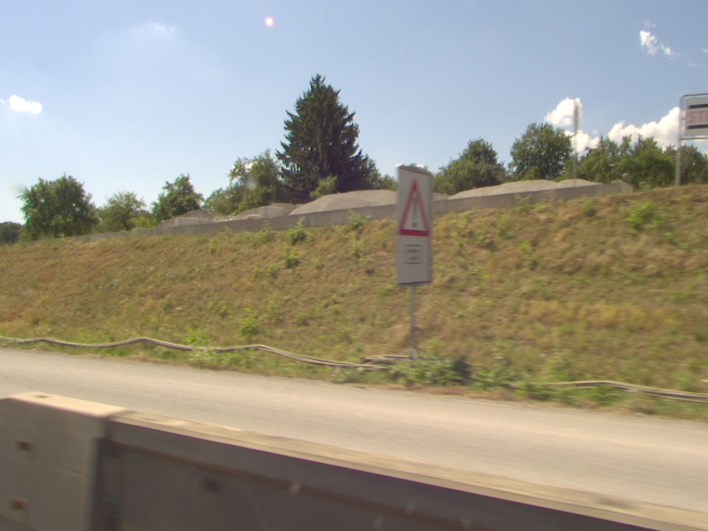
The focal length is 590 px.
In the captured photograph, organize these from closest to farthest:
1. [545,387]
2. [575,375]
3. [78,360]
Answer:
[545,387]
[575,375]
[78,360]

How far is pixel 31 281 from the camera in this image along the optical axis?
25.1 m

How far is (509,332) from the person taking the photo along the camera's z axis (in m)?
11.8

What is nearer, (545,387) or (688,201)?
(545,387)

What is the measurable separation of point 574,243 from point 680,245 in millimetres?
2337

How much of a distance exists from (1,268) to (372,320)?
73.6 feet

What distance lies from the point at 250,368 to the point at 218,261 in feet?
32.3

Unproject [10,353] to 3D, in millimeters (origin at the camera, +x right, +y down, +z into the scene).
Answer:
(-7619, 1878, 13471)

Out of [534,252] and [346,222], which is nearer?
[534,252]

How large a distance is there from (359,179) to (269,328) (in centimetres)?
6483

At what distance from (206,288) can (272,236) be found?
3027 millimetres

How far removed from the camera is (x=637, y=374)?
30.5ft

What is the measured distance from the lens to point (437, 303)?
1378 centimetres

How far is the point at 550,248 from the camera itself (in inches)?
567

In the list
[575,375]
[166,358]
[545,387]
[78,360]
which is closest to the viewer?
[545,387]

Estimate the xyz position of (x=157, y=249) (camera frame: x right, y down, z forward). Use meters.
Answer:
(-7.60, -0.59, 23.29)

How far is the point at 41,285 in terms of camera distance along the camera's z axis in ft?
80.0

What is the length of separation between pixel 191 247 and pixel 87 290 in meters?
3.96

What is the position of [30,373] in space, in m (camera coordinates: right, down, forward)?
(-5.53, 1.78, 10.35)

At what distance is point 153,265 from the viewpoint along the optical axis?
73.0 feet

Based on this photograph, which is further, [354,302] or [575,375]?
[354,302]

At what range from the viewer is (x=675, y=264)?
1197 centimetres

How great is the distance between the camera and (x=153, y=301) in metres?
19.4
